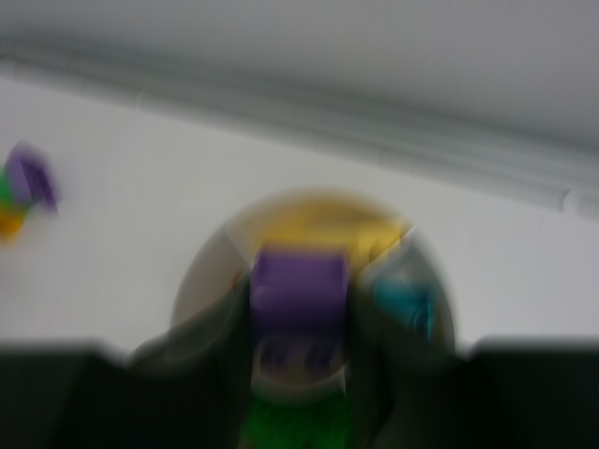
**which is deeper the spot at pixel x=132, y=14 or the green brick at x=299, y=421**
spot at pixel x=132, y=14

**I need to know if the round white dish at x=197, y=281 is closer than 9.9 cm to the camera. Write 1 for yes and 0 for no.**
0

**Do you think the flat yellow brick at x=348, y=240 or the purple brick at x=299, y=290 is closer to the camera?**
purple brick

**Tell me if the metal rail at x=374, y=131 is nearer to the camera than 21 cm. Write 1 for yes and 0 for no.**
0

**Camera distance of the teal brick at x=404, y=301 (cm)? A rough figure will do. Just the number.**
21

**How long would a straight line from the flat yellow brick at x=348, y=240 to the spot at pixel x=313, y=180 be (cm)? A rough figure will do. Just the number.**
15

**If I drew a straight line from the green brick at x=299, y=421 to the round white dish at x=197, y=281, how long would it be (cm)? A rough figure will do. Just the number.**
10

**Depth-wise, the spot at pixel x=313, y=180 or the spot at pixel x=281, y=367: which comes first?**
spot at pixel x=281, y=367

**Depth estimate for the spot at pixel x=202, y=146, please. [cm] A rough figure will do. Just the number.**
35

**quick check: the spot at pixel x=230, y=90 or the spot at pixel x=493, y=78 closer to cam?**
spot at pixel x=493, y=78

